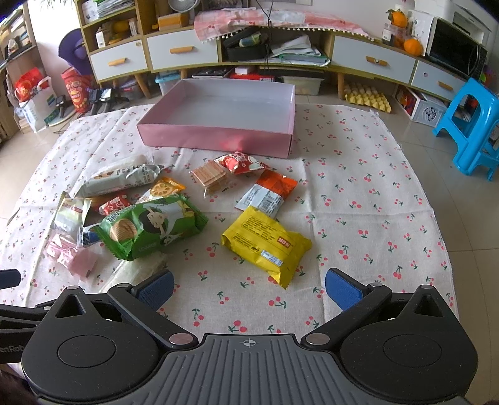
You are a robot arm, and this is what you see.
1. Measure the width of the yellow packet seen at (255, 236) from the image.
Around 2.1 in
2. Depth of the green biscuit bag seen at (136, 231) from the viewer?
Around 8.3 in
3. How much does the yellow packet seen at (255, 236) measure along its longest side?
Around 3.3 in
4. Of the yellow packet seen at (255, 236) and the pink box seen at (215, 114), which has the smaller depth?
The yellow packet
